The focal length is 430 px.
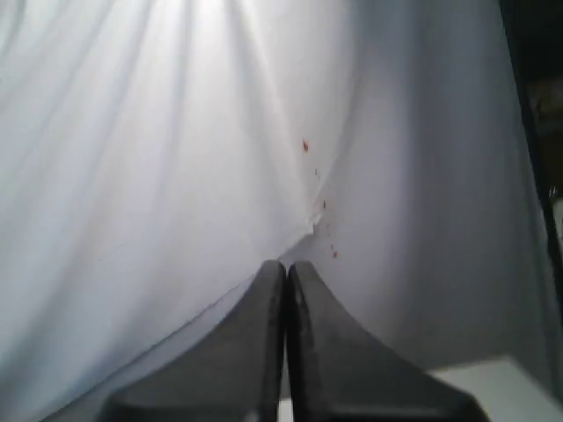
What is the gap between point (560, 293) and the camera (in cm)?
95.0

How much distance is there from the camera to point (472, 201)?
98.6cm

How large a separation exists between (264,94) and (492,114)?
0.503 m

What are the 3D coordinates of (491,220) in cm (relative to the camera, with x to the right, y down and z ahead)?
(47.5, 6.0, 98.7)

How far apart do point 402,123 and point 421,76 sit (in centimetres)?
10.7

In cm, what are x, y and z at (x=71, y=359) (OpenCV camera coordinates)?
(-47.0, 37.2, 98.5)

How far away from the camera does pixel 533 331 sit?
39.87 inches

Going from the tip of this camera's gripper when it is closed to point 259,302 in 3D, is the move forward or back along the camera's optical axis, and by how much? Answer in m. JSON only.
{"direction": "back", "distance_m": 0.030}

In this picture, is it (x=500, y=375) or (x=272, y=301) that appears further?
(x=500, y=375)

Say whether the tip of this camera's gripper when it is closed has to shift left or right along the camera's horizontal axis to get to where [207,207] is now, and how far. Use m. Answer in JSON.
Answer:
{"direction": "left", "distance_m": 0.166}

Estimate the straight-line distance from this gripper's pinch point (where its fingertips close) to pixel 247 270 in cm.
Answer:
87.8

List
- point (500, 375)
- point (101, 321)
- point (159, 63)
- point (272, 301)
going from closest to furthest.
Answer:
1. point (272, 301)
2. point (500, 375)
3. point (159, 63)
4. point (101, 321)

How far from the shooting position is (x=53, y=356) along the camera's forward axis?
38.66 inches

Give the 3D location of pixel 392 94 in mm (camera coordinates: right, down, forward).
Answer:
(247, -219, 961)

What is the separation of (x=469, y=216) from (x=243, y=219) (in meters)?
0.511

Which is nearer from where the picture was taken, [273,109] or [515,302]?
[273,109]

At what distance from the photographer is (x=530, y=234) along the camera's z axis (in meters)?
0.986

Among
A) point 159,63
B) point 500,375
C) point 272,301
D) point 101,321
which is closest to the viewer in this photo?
point 272,301

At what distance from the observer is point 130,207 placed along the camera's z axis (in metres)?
0.959

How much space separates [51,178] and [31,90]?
18.5cm

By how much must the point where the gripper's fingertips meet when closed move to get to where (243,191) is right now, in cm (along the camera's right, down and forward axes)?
(-8.5, -3.9, 84.3)

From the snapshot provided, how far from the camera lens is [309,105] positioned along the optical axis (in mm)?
954

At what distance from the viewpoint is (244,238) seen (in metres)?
0.976

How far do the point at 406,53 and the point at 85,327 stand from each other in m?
0.933

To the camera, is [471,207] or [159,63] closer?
[159,63]

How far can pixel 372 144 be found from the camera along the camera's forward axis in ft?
3.215

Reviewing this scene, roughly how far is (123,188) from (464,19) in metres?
0.816
